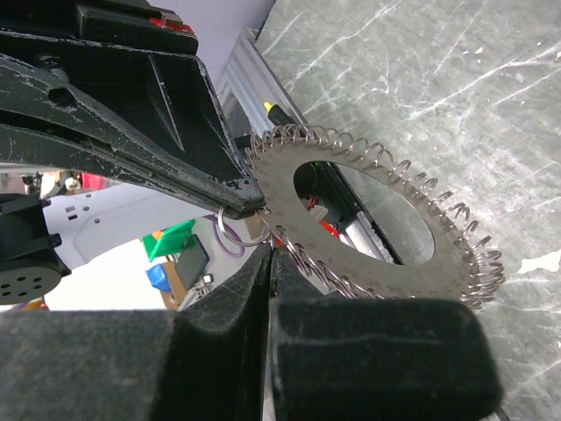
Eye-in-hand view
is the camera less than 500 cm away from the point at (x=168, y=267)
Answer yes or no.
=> Yes
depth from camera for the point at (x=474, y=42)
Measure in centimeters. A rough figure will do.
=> 34 cm.
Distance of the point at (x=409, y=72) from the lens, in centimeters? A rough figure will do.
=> Roughly 39 cm.
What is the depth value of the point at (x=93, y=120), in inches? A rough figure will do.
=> About 5 in from the camera.
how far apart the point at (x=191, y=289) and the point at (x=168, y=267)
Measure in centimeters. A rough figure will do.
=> About 182 cm apart.
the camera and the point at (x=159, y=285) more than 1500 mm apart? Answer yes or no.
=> Yes
